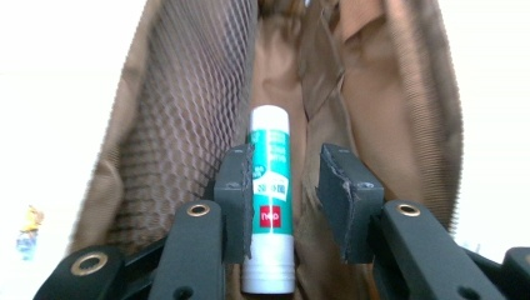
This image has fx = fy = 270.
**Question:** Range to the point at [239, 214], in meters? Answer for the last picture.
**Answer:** 0.075 metres

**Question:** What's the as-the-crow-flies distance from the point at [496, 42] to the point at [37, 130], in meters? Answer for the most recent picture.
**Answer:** 0.336 metres

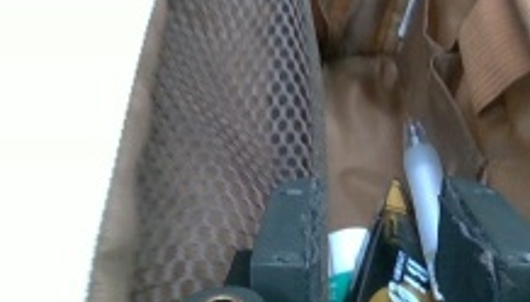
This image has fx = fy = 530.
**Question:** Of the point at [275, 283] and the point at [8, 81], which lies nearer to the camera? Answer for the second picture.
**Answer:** the point at [275, 283]

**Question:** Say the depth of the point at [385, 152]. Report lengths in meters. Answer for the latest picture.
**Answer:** 0.196 metres

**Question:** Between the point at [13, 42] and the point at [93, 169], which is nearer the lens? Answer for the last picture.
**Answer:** the point at [93, 169]

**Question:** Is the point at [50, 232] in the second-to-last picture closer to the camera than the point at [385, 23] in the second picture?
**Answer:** yes

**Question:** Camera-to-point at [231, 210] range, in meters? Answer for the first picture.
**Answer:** 0.075 metres

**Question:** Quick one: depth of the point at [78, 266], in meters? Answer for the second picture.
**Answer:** 0.192 metres

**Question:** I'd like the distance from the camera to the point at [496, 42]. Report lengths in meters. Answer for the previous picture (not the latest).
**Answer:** 0.212 metres

